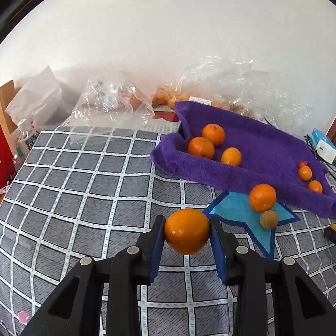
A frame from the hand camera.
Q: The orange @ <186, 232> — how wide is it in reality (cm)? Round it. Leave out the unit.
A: 3
